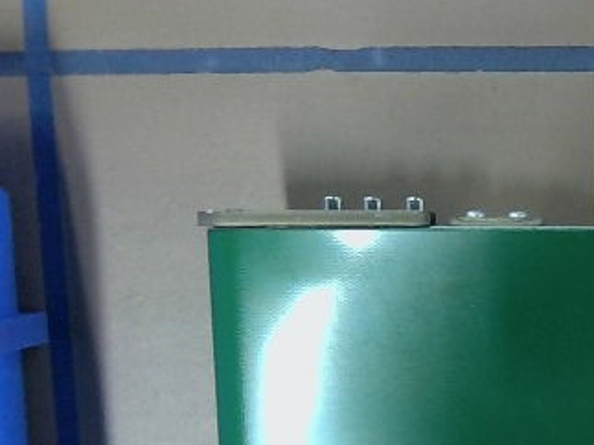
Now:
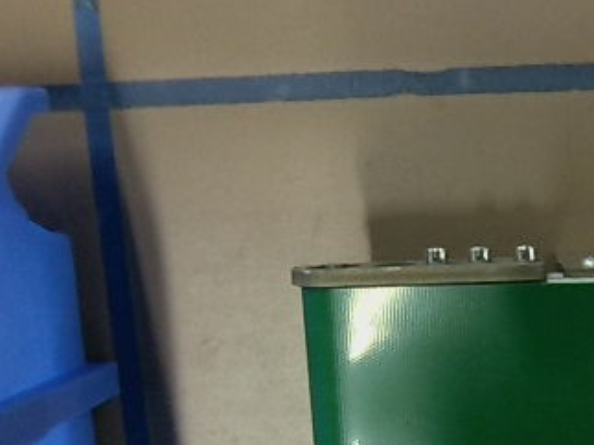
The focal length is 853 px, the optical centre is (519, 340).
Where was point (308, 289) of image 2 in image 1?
[212, 230]
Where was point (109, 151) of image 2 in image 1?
[49, 115]
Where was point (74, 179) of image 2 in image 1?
[15, 140]
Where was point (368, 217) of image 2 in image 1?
[286, 184]
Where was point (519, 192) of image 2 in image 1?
[428, 163]
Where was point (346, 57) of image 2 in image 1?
[271, 35]
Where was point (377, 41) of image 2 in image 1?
[300, 21]
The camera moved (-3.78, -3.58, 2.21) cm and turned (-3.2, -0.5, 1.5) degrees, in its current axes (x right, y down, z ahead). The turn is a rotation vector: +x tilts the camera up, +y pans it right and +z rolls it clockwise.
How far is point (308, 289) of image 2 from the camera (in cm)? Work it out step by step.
Match in image 1: (212, 230)
Lens distortion: small
Corrected for the turn = (212, 230) rotated by (3.2, 0.5, -1.5) degrees = (214, 190)
Shift in y = 190 - 289 = -99 px
Pixels from centre = 190 - 340 = -150 px
Depth = (focal length * move down - pixels from centre * move ahead) / shift = (853 * (-3.58) - (-150) * 2.21) / (-99) = (-3053.74 - (-331.5)) / (-99) = -2722.24 / (-99) = 27.5 cm
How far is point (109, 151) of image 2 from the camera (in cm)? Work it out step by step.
Match in image 1: (49, 115)
Lens distortion: small
Corrected for the turn = (49, 115) rotated by (3.2, 0.5, -1.5) degrees = (45, 77)
Shift in y = 77 - 151 = -74 px
Pixels from centre = 77 - 340 = -263 px
Depth = (focal length * move down - pixels from centre * move ahead) / shift = (853 * (-3.58) - (-263) * 2.21) / (-74) = (-3053.74 - (-581.23)) / (-74) = -2472.51 / (-74) = 33.4 cm
